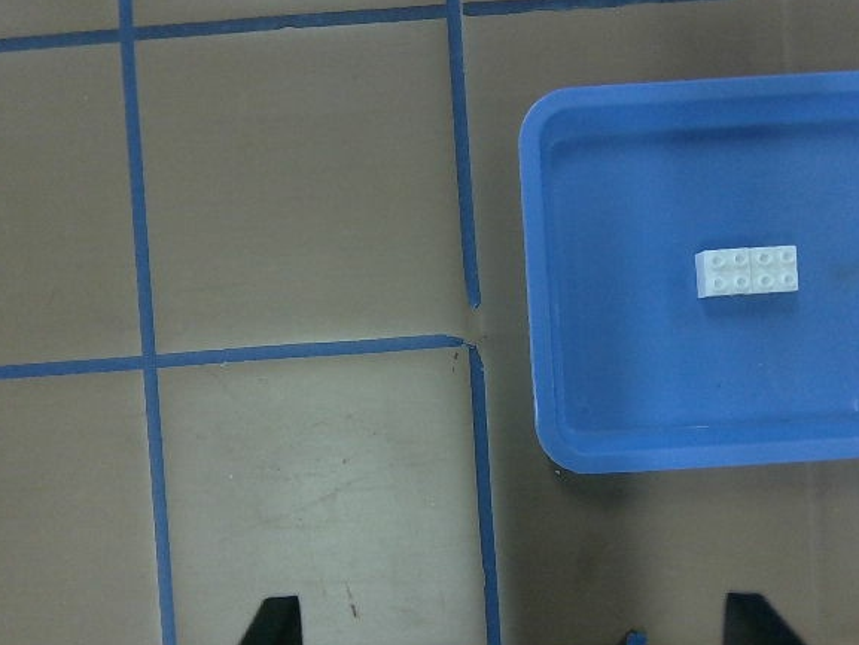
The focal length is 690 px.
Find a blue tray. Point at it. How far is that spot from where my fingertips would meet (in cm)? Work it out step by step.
Where the fingertips would meet: pixel (515, 601), depth ≈ 16.0 cm
Blue tray: pixel (645, 176), depth ≈ 50.2 cm
Forward = object depth - fingertip depth = 50.2 - 16.0 = 34.2 cm
Right of the fingertips ≈ 12.0 cm
Down from the fingertips ≈ -18.5 cm
Distance = sqrt(forward^2 + right^2 + down^2) = sqrt(34.2^2 + 12.0^2 + (-18.5)^2) = 40.7 cm
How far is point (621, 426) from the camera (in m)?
0.506
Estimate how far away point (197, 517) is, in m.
0.516
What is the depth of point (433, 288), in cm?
51.1
